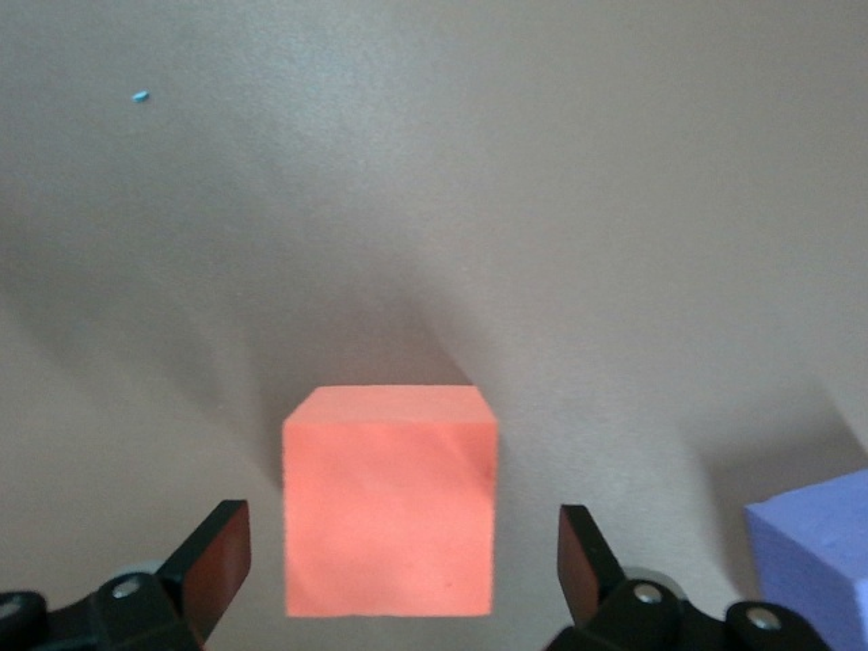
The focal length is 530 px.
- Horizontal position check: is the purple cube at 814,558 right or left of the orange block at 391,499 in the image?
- Right
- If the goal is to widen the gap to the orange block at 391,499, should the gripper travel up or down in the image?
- Down
